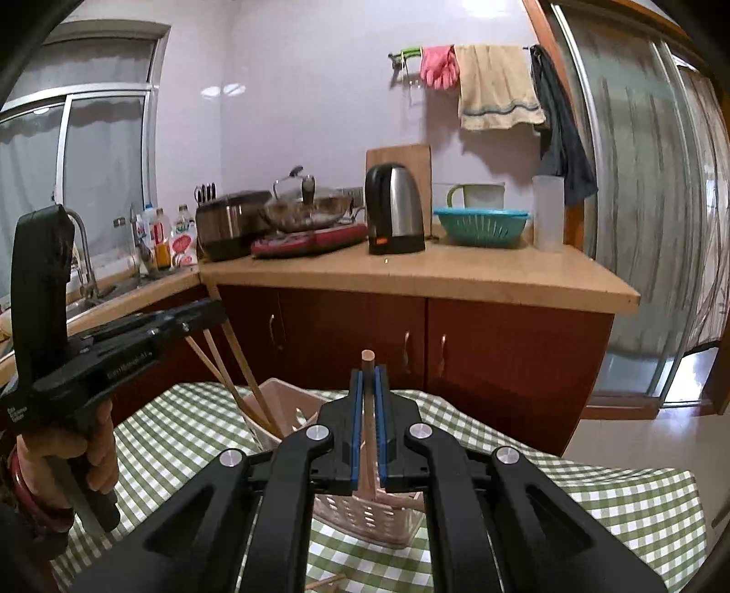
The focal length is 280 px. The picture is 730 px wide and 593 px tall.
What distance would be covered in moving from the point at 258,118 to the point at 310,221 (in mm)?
890

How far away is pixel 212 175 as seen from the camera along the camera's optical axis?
1299 mm

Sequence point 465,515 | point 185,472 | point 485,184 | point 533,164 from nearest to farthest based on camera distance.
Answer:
point 465,515 < point 185,472 < point 485,184 < point 533,164

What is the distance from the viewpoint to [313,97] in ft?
3.220

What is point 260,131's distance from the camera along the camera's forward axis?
115.0cm

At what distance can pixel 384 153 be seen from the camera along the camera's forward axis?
94.2 cm

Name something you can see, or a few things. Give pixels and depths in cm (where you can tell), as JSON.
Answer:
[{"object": "tabletop", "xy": [593, 492]}, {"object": "round wooden stick", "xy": [367, 365], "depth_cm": 12.1}]

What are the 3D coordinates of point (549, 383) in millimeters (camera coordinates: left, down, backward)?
(-357, 148, -450)

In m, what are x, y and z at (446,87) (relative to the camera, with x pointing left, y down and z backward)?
(-0.258, -0.717, -0.677)

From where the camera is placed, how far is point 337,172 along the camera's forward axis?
1065 millimetres

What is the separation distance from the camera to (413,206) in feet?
2.140

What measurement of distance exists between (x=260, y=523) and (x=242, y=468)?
2.1 centimetres

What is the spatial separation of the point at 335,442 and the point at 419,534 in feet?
0.846

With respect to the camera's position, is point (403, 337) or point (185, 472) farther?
point (403, 337)

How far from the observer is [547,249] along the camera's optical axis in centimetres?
64.4

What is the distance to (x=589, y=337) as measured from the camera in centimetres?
38.8

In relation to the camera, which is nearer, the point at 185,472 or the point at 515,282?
the point at 185,472
